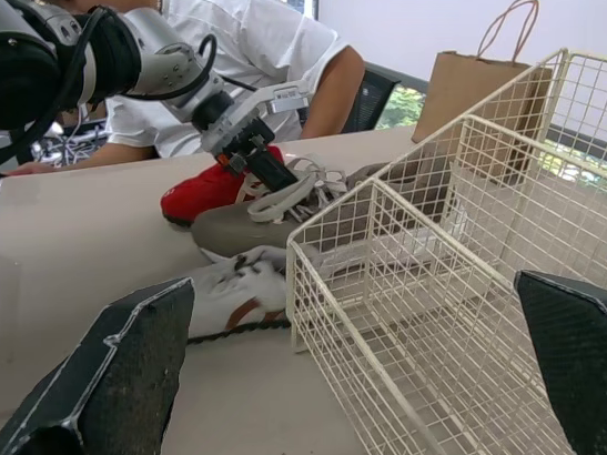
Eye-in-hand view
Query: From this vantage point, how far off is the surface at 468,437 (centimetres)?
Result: Roughly 26.4 cm.
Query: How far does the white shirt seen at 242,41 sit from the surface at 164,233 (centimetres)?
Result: Roughly 54.5 cm.
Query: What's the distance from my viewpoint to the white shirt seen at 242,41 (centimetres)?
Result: Roughly 87.8 cm.
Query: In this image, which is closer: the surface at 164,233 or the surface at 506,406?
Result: The surface at 506,406.
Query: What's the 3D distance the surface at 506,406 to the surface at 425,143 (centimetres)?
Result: Roughly 19.0 cm.
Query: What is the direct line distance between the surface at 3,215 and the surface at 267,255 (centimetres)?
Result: Roughly 36.0 cm.
